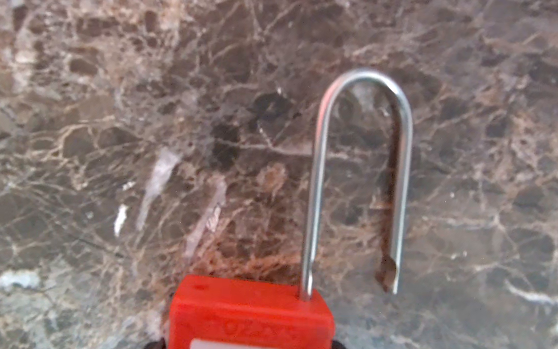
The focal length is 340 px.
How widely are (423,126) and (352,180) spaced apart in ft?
0.08

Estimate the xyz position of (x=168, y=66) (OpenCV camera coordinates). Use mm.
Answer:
(-32, -29, 93)

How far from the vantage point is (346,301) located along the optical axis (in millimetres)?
102

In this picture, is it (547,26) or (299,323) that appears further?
(547,26)

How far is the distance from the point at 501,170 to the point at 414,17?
0.05m

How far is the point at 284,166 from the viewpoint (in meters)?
0.10

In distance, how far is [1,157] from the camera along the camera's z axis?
0.09 m

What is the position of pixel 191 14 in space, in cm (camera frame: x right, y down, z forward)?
(-2.5, -4.3, 9.3)

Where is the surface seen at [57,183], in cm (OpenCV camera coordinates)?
(-6.4, 0.2, 9.1)

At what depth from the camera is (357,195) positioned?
0.333ft

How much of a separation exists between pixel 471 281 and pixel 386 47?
68mm

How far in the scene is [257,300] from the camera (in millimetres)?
84

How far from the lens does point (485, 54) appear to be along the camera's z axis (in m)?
0.10

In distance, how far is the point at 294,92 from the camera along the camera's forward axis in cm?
9.8

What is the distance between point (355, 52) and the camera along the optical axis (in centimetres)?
9.9

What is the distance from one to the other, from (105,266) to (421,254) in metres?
0.09

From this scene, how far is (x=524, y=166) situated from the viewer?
10.7 cm

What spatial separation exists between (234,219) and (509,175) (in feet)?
0.26

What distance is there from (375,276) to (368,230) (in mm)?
13
